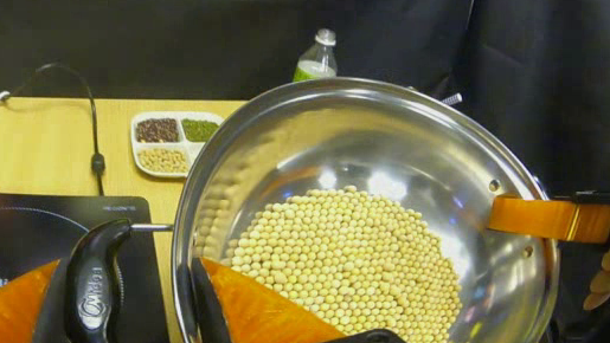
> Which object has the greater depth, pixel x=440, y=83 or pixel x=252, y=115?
pixel x=440, y=83
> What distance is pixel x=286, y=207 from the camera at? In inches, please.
9.9
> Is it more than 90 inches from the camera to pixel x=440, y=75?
no
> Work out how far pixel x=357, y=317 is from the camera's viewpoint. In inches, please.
8.5
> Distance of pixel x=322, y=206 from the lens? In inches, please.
10.3
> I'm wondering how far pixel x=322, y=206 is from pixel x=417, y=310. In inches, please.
4.3
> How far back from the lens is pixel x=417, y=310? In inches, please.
9.1
